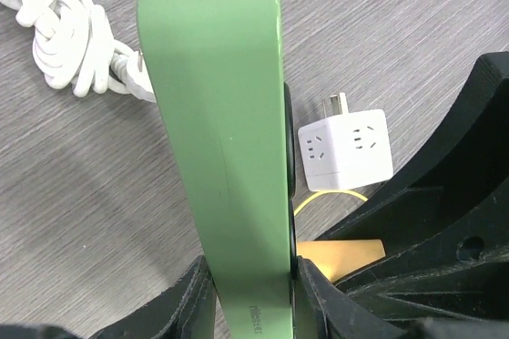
Consider two claims. First: the white adapter at (346, 154) is farther from the lens than the yellow block at (336, 257). Second: the yellow block at (336, 257) is farther from the lens than the white adapter at (346, 154). Which one is wrong, the second claim or the first claim?
the second claim
If the picture were flipped upside down, would the white adapter at (346, 154) be below the yellow block at (336, 257)?
yes
